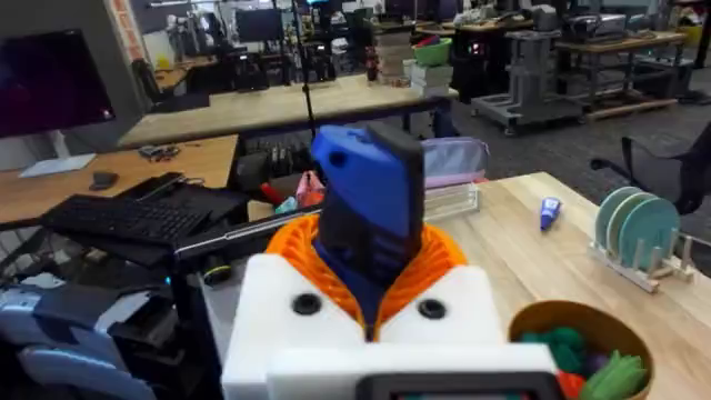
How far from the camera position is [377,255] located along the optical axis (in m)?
0.17

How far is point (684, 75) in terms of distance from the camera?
14.081 ft

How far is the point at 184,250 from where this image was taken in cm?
26.9

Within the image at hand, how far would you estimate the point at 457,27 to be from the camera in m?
4.41

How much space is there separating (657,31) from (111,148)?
499.1cm

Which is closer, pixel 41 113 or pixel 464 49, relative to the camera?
pixel 41 113

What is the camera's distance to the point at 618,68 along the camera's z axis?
453.8 centimetres

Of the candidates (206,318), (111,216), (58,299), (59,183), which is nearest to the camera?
(206,318)

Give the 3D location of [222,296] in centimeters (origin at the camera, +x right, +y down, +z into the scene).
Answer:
(-9.4, 7.0, 27.7)

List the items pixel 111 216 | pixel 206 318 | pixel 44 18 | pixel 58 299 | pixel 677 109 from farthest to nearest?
pixel 677 109 > pixel 44 18 > pixel 111 216 > pixel 58 299 > pixel 206 318

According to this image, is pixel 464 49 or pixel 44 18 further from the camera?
pixel 464 49

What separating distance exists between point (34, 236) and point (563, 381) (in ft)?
11.60

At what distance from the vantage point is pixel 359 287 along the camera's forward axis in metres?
0.17

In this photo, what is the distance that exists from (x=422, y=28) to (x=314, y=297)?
5.11 meters

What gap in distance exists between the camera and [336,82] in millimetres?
2814

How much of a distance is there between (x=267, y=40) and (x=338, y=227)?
4.08m

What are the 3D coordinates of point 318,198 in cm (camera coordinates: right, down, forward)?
(-10.8, 1.1, 105.0)

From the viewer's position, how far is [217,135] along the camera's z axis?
83.12 inches

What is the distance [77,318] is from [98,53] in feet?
9.21

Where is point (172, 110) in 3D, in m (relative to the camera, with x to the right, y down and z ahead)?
(-1.195, -0.534, 2.591)

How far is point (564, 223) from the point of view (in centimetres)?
82.1

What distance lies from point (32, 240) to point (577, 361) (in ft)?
11.40

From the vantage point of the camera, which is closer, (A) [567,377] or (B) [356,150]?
(B) [356,150]
